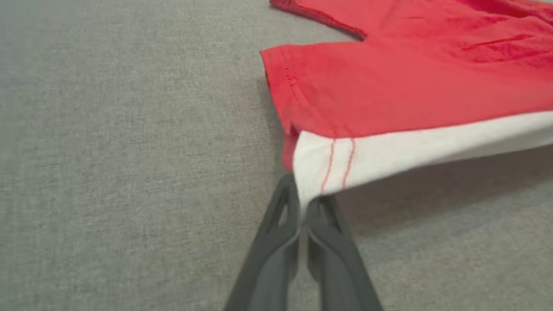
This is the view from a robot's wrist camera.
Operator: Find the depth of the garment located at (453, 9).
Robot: I'd estimate 26.2 centimetres.
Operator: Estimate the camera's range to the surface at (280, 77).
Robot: Roughly 19.8 centimetres.
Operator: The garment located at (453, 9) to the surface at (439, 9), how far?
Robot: Around 1.2 centimetres, point to point.
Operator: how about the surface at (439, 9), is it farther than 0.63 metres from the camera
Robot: No
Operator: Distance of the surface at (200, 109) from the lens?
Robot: Approximately 18.7 centimetres.
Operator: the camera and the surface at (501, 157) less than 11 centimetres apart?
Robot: No
